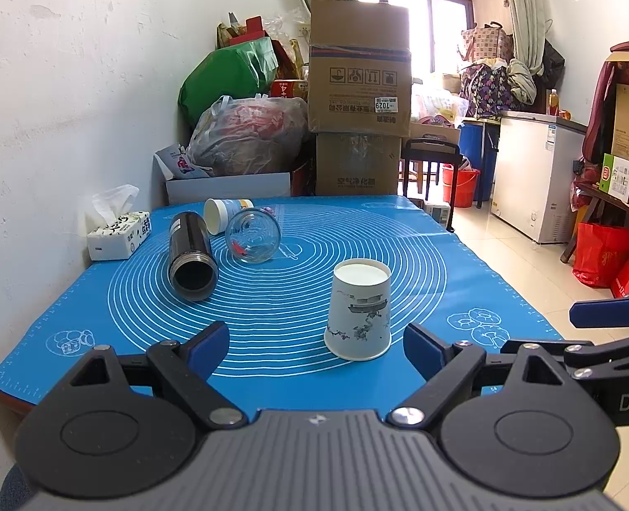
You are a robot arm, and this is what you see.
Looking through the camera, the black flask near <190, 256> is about 348 mm away.
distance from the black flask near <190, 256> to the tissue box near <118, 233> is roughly 224 mm
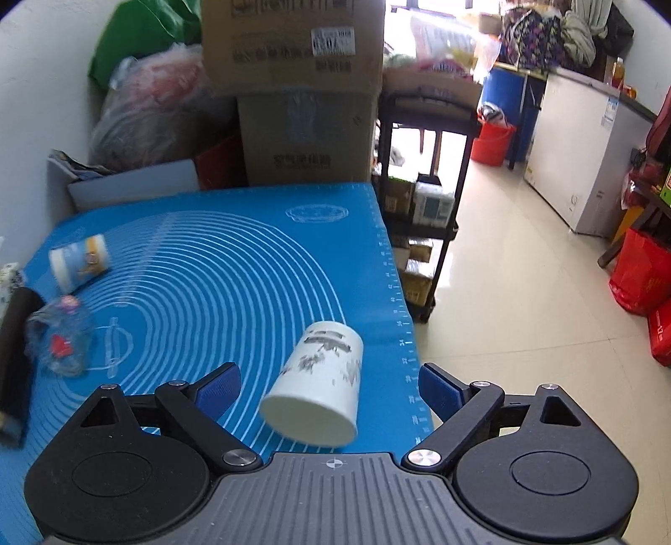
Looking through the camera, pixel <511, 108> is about 1584 mm away.
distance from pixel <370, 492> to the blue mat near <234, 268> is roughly 343 mm
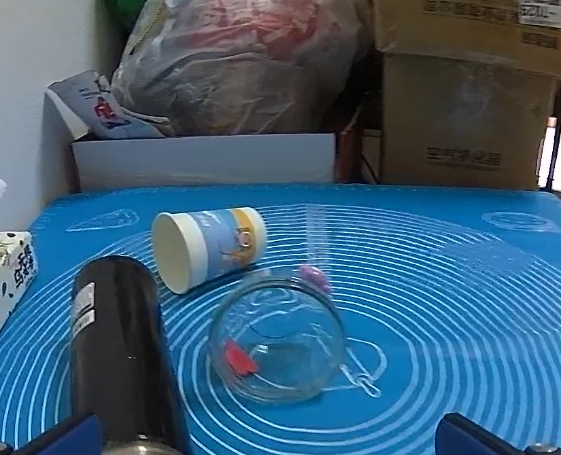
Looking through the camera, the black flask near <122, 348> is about 265 mm away.
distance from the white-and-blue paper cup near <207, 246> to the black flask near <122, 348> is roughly 154 mm
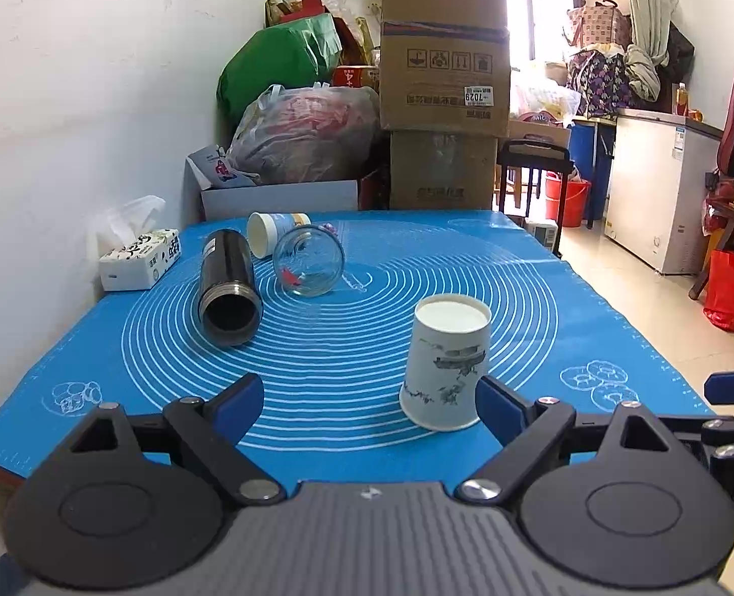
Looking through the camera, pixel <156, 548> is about 41 mm away.
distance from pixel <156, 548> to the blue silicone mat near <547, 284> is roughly 489 mm
